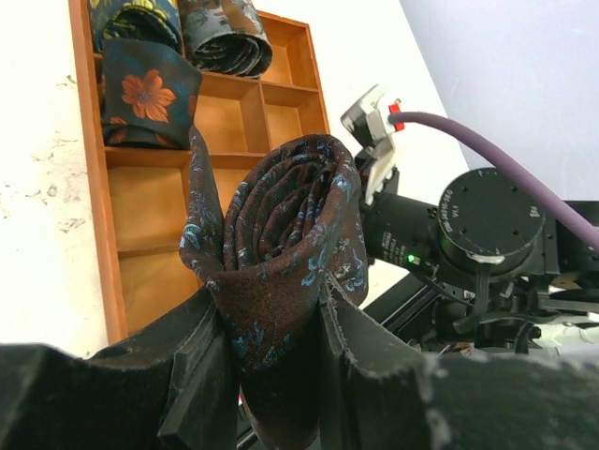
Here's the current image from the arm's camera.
quick q: point 80,292 under 630 mm from the cam?
Answer: Yes
What's nearer the camera in this picture, point 153,121 or point 133,166?
Answer: That's point 153,121.
For this image, determine the depth of point 335,308.
Answer: 100 mm.
Camera-to-point 156,70 range?
Answer: Point 156,70 sits about 317 mm away.
Guess how far point 98,320 is from the lens.
Answer: The camera is 347 mm from point 98,320.
